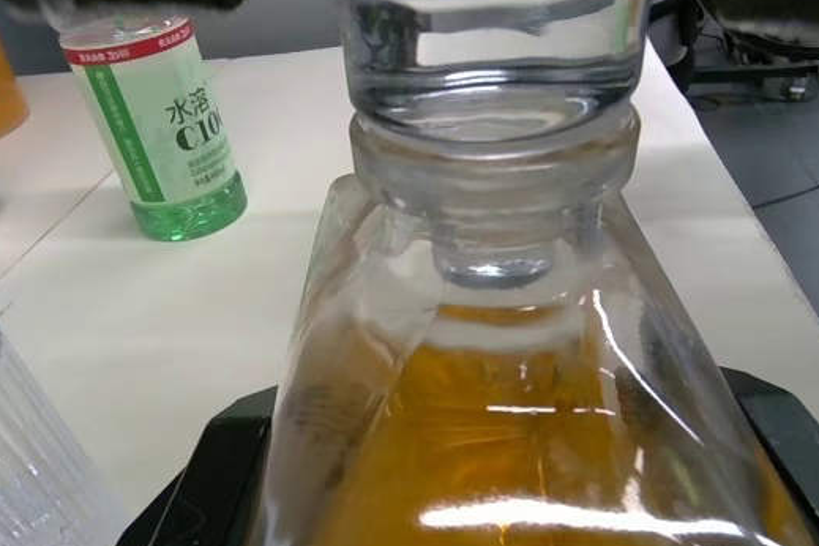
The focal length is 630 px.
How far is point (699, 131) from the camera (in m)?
0.37
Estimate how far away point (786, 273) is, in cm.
25.6
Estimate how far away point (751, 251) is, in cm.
26.9
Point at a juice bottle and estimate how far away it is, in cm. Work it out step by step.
Pixel: (158, 131)
Edges: (103, 141), (217, 103)
Span in pixels = √((217 − 103)² + (141 − 103)²) = 120 px
Actual span ≈ 6.0 cm
Distance = focal length × actual span ÷ span in pixels = 630 × 6.0 ÷ 120 = 31.5 cm
